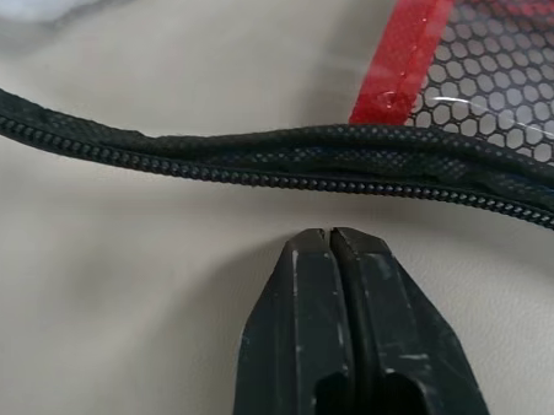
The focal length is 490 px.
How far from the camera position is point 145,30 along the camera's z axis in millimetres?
128

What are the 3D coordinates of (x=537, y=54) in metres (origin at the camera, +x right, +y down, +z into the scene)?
(0.055, -0.032, 0.100)

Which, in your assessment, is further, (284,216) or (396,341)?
(284,216)

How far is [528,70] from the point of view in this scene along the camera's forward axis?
9.8 cm

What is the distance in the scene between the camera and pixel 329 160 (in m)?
0.09

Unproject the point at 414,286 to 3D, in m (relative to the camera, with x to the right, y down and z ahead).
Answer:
(0.021, 0.012, 0.075)

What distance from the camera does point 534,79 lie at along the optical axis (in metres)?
0.10

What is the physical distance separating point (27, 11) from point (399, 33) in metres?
0.09

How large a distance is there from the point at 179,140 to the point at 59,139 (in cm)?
2.1

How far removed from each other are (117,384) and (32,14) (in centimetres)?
8.8

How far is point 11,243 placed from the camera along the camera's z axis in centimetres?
10.4

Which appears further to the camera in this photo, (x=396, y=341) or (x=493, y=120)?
(x=493, y=120)

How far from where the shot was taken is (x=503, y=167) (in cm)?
8.2

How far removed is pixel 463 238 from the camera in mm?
95

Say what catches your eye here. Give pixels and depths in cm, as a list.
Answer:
- case (533, 42): 10.1 cm

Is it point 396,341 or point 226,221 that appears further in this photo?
point 226,221

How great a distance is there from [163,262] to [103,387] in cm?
2.6

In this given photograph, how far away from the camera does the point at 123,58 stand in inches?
4.90
